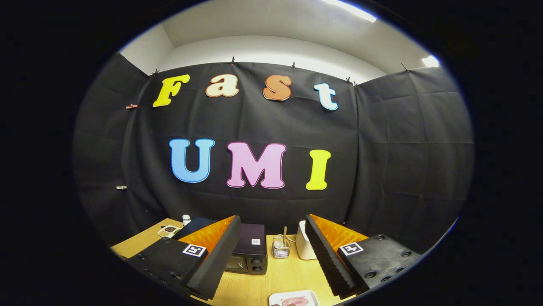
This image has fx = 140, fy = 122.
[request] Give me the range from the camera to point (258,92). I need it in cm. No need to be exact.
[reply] 82
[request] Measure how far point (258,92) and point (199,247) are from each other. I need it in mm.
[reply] 944
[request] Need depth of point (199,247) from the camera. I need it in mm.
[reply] 63
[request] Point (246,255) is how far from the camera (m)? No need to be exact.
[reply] 0.30
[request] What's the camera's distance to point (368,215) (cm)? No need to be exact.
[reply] 77
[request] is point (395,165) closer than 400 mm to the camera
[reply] no
